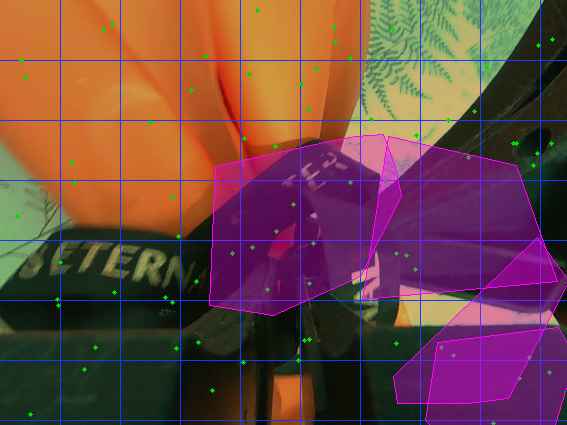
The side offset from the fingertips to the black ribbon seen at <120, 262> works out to 50 mm to the left.
